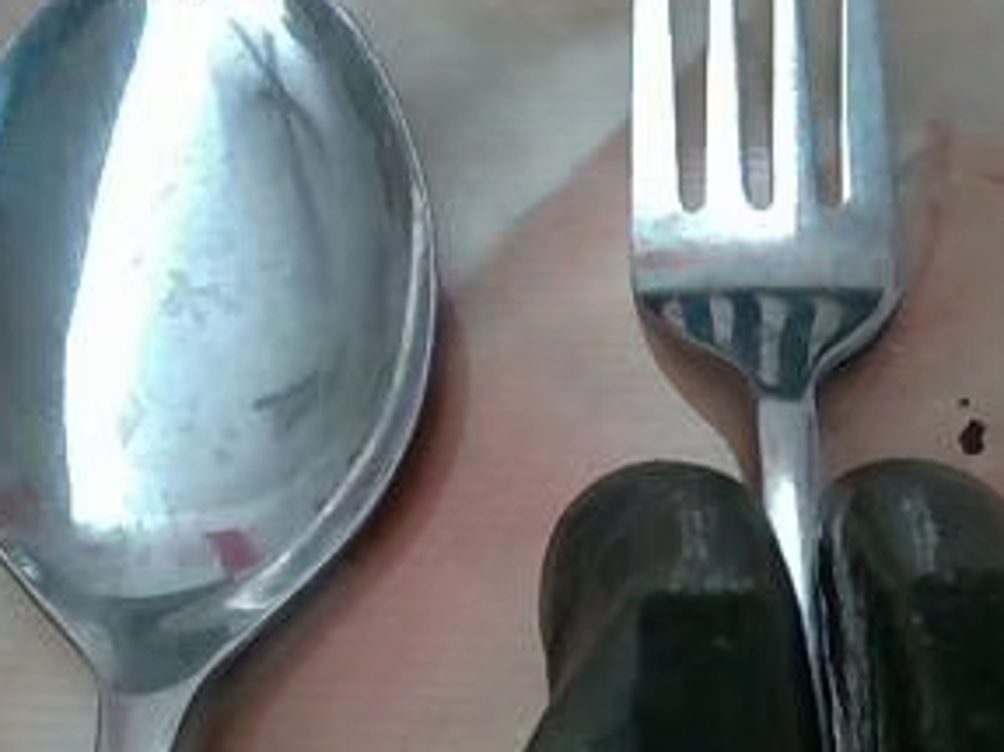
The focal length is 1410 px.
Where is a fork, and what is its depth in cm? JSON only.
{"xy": [778, 285], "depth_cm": 11.7}
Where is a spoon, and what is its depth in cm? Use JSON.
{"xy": [180, 334], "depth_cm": 10.2}
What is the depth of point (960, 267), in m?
0.119
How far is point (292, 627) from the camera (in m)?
0.104
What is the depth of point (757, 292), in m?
0.117
